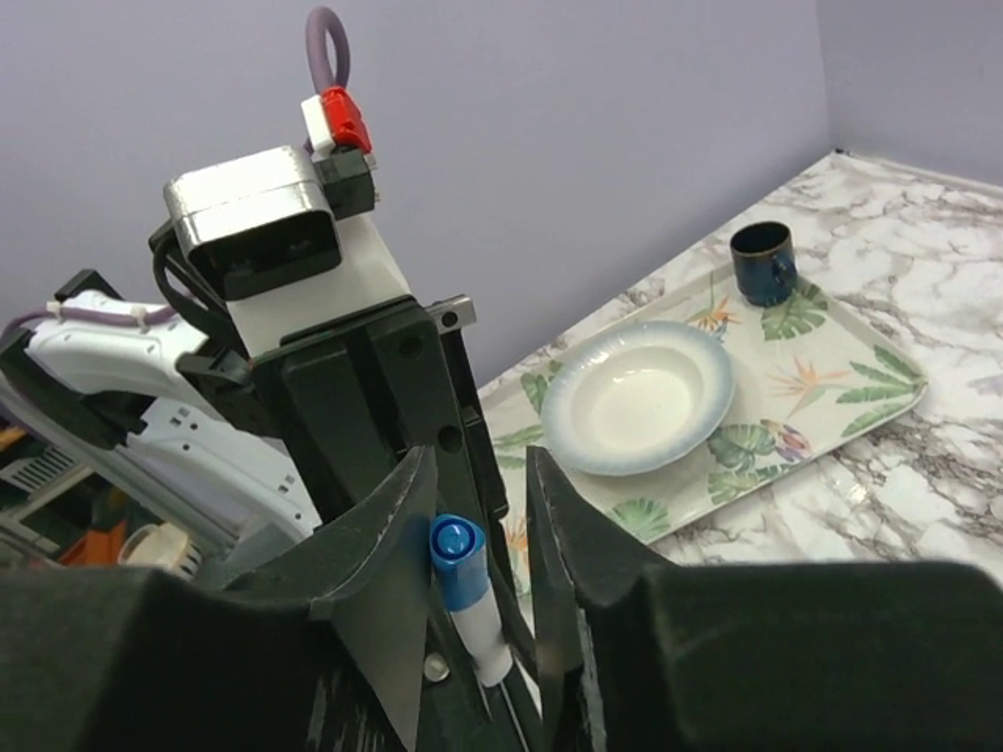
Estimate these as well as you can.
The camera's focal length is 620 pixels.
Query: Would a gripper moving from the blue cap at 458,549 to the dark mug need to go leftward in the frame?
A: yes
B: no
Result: B
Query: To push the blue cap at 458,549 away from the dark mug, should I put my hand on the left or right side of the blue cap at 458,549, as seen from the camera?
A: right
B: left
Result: A
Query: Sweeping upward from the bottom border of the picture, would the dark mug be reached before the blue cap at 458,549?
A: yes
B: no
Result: B
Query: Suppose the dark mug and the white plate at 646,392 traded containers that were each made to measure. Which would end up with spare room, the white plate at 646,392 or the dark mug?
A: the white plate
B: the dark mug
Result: B
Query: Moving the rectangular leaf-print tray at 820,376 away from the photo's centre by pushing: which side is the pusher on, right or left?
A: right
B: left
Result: B
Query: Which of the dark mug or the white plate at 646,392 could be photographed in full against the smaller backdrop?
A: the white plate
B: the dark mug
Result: B
